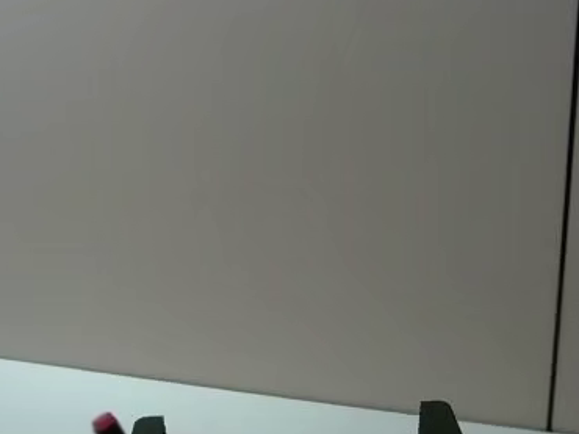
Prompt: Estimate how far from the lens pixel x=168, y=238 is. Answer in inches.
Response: roughly 24.9 inches

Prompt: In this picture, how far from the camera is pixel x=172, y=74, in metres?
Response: roughly 0.564 metres

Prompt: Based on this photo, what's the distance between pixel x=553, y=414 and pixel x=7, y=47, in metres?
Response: roughly 0.633 metres

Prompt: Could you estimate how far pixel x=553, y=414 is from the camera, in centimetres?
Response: roughly 57.7 centimetres

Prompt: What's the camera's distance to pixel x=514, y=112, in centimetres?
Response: roughly 49.2 centimetres

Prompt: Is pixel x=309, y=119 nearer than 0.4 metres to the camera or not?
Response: no

